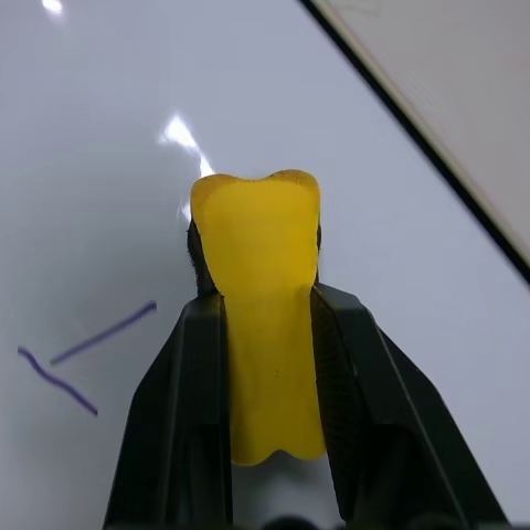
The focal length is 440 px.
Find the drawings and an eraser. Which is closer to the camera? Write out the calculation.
Drawings: pixel (105, 335), depth ≈ 13.6 cm
Eraser: pixel (257, 288), depth ≈ 9.6 cm
Compare the depths: 9.6 < 13.6
Closer: eraser
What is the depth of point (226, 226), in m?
0.10
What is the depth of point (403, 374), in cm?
6.9
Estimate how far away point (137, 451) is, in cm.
6.1
